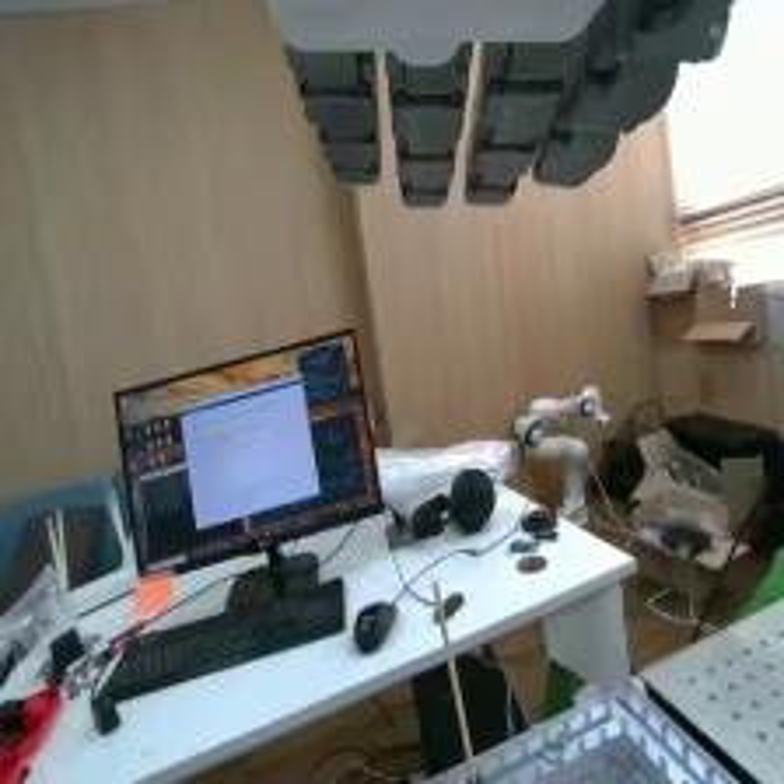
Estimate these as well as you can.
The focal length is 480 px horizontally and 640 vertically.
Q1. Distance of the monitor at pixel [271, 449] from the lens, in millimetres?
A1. 1058 mm.

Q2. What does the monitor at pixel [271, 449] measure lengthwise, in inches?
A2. 20.7 in.

